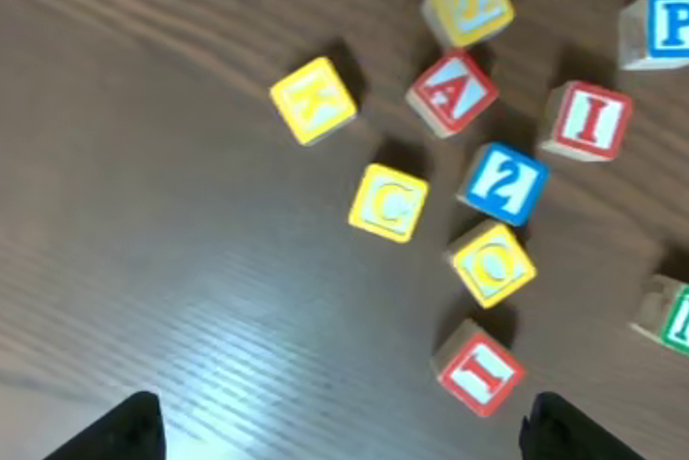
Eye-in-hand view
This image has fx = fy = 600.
<question>if the fingers only open to 50 mm, is the yellow block seen at (312, 101) too wide for them?
(A) No
(B) Yes</question>
<answer>A</answer>
<question>For the yellow block seen at (312, 101) to end up at the blue-lettered cube seen at (506, 178), does it shift right or left?
(A) right
(B) left</question>
<answer>A</answer>
<question>Getting the blue-lettered cube seen at (506, 178) to the green-R wooden cube seen at (688, 318) means moving it which way on screen, right or left?
(A) right
(B) left</question>
<answer>A</answer>
<question>The blue-lettered cube seen at (506, 178) wider than 60 mm?
(A) Yes
(B) No</question>
<answer>B</answer>
<question>The yellow block seen at (312, 101) won't move. To reach it, does the green-R wooden cube seen at (688, 318) go up or down in the image?
(A) down
(B) up</question>
<answer>B</answer>
<question>Which way in the image, up or down, should the robot move the green-R wooden cube seen at (688, 318) to put it at the blue-lettered cube seen at (506, 178)?
(A) down
(B) up</question>
<answer>B</answer>
